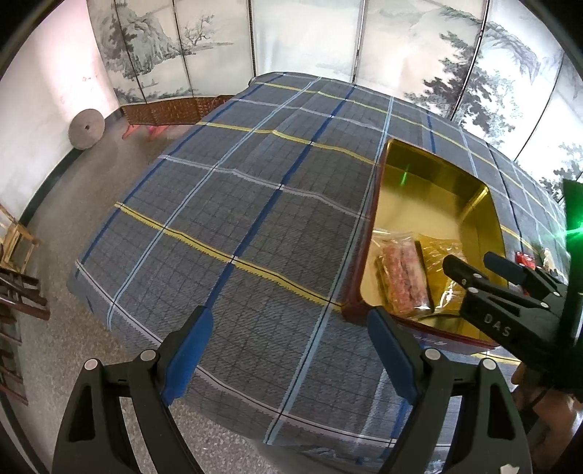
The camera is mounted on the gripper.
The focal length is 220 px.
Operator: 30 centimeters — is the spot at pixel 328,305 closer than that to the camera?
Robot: Yes.
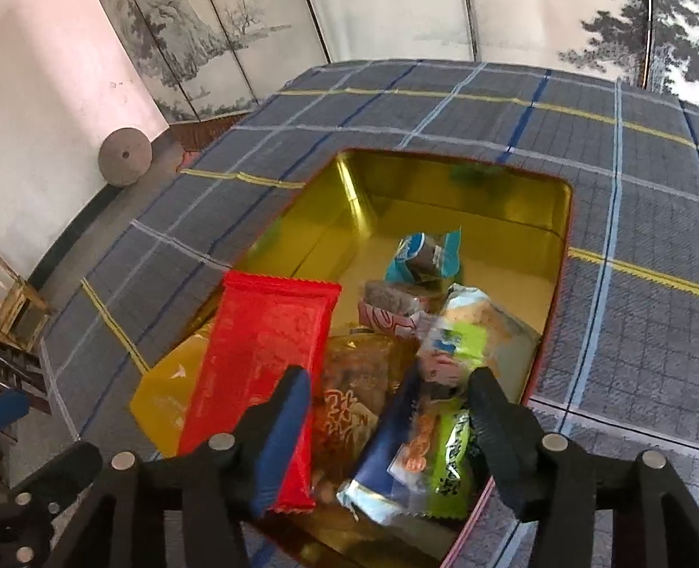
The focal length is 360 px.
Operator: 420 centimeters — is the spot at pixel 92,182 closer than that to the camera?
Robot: Yes.
